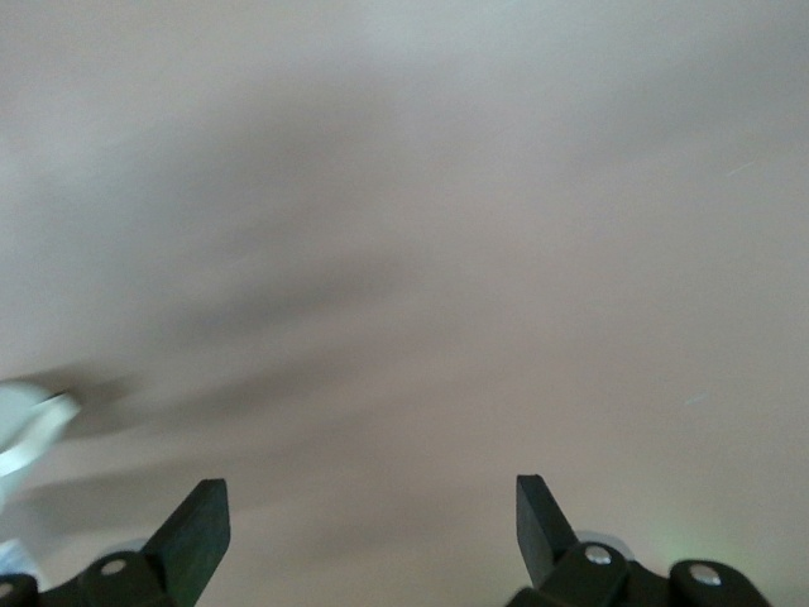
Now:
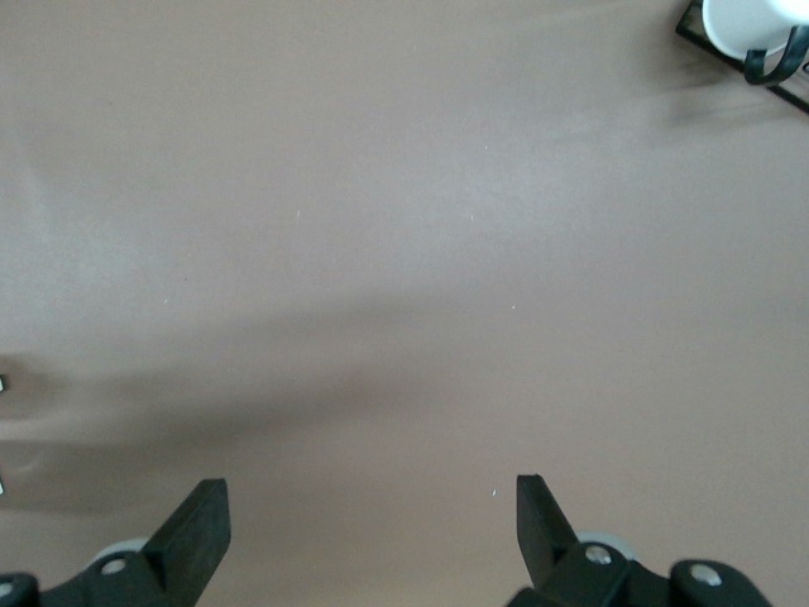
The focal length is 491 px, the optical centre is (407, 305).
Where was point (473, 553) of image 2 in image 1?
[664, 464]
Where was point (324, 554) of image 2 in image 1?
[494, 495]
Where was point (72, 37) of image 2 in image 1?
out of view
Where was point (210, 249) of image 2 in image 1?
[278, 182]
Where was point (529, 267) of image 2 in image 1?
[761, 110]
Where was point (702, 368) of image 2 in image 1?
out of view
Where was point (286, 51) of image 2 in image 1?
out of view
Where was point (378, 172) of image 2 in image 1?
out of view
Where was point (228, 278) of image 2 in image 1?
[315, 219]
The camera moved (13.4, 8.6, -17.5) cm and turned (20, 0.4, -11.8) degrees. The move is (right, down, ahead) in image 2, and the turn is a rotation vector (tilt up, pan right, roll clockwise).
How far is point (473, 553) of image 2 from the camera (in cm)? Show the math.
In image 1: (664, 464)
Lens distortion: small
Corrected for the turn = (664, 464) rotated by (-20, -0.4, 11.8) degrees = (652, 752)
Parallax in y = 752 − 553 = 199 px
Pixels from centre = 752 − 305 = 447 px
Depth = (focal length × move down − pixels from centre × move ahead) / parallax = (491 × 8.6 − 447 × (-17.5)) / 199 = (4222.6 − (-7822.5)) / 199 = 12045.1 / 199 = 60.5 cm
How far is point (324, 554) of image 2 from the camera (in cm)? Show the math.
In image 1: (494, 495)
Lens distortion: small
Corrected for the turn = (494, 495) rotated by (-20, -0.4, 11.8) degrees = (440, 751)
Parallax in y = 751 − 554 = 197 px
Pixels from centre = 751 − 305 = 446 px
Depth = (focal length × move down − pixels from centre × move ahead) / parallax = (491 × 8.6 − 446 × (-17.5)) / 197 = (4222.6 − (-7805)) / 197 = 12027.6 / 197 = 61.1 cm
